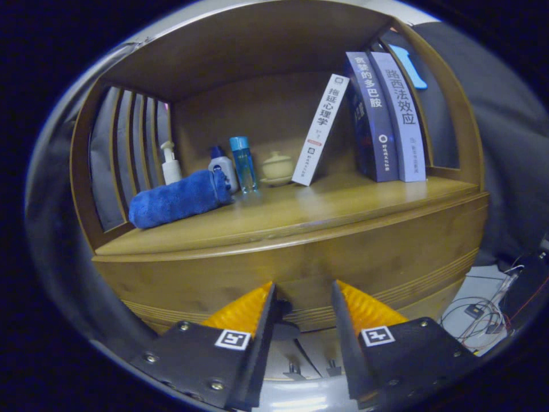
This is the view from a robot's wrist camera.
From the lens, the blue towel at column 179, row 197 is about 25.4 centimeters away.
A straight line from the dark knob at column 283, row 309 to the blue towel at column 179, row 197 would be 22.1 centimeters long.
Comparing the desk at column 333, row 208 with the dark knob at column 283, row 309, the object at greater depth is the desk.
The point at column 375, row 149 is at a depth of 23.0 centimeters.
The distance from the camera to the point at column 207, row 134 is 46.6 centimeters.
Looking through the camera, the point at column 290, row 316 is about 14.6 centimeters away.
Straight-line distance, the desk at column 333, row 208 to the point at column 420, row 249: 9.5 centimeters.
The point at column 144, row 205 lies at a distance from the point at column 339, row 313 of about 28.8 centimeters.
